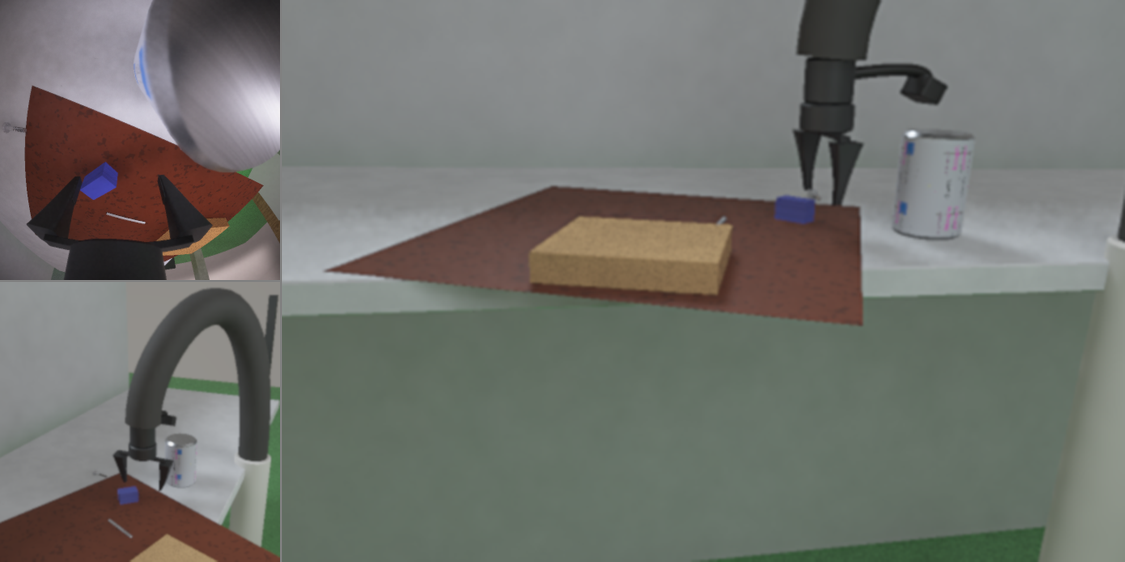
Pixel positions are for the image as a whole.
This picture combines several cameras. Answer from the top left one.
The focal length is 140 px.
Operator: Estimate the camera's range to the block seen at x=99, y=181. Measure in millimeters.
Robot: Its depth is about 146 mm.
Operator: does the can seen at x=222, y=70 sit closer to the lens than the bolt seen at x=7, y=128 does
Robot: Yep.
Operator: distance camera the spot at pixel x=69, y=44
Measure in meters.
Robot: Approximately 0.104 m.
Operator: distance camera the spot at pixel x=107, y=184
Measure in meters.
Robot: I'd say 0.148 m.
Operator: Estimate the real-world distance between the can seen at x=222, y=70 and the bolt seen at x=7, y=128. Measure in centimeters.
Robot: Around 21.1 cm.
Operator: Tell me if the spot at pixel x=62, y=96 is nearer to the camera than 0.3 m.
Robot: Yep.
